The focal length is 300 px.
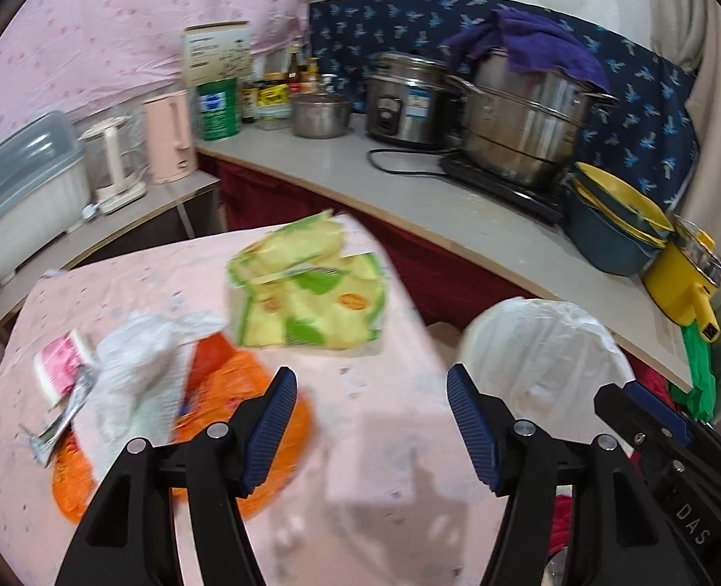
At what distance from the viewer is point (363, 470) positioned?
0.714 ft

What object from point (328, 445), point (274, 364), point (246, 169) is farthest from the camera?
point (246, 169)

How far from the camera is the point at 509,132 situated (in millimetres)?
459

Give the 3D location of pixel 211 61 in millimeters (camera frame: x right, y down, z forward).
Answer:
(-426, -647, 581)

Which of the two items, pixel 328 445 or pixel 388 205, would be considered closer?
pixel 328 445

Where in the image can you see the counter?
[418,193]

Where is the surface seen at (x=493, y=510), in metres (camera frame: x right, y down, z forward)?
(0.111, 0.185, 0.187)

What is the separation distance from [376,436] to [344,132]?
790 mm

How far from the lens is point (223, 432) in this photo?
0.237ft

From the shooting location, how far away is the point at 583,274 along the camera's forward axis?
403 mm

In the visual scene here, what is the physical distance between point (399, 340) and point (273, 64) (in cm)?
125.2

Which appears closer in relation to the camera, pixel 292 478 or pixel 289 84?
pixel 292 478

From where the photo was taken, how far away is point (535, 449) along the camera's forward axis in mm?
62

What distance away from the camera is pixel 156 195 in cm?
60.3

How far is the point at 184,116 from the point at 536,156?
0.799 m

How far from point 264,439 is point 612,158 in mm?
961

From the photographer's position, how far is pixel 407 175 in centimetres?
58.9

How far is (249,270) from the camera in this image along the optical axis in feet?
0.894
